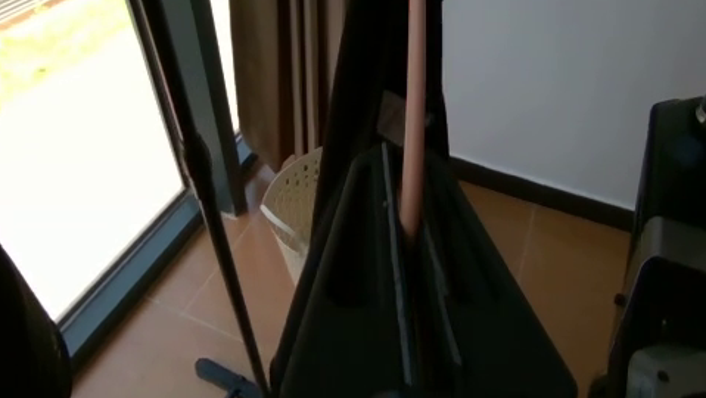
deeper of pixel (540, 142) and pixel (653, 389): Pixel (540, 142).
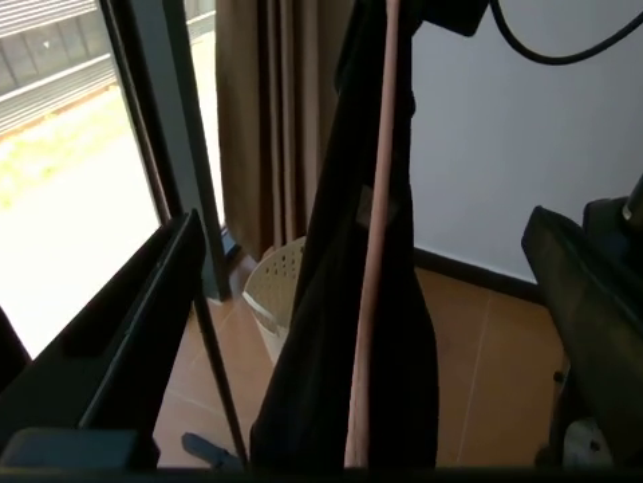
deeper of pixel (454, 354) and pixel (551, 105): Pixel (454, 354).
